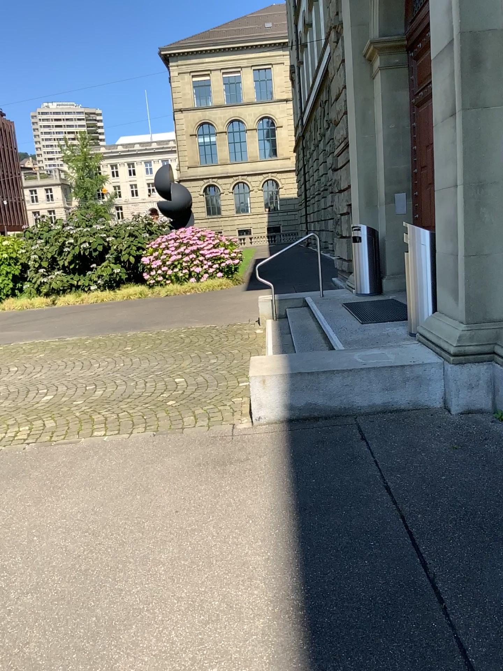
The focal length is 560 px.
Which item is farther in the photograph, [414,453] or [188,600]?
[414,453]

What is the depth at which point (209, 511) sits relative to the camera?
314 cm

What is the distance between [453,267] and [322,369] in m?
1.27

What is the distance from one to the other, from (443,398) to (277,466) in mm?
1439

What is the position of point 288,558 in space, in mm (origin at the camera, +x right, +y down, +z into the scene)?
(177, 1079, 2623)

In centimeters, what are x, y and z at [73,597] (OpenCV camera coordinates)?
(-79, 120, 249)

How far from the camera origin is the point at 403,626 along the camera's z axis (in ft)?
6.97

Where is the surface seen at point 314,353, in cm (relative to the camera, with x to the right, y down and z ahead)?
(53, 21, 460)

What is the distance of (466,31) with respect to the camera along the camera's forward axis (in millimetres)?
4000

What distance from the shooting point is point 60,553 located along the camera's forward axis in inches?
112

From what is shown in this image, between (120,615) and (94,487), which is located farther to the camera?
(94,487)

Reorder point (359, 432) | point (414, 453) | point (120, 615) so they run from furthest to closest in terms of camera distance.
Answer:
point (359, 432) → point (414, 453) → point (120, 615)

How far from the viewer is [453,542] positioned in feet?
8.54

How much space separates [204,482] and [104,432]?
5.22 feet

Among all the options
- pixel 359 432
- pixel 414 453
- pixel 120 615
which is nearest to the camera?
pixel 120 615

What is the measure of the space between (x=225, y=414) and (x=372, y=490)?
1973 mm

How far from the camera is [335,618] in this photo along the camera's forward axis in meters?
2.20

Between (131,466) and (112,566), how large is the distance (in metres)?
1.15

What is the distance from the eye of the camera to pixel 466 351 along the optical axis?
4.13m

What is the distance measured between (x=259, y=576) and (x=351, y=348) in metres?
2.62

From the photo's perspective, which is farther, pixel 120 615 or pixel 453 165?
pixel 453 165

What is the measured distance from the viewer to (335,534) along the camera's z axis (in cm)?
277

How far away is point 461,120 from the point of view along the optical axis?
4.02 metres
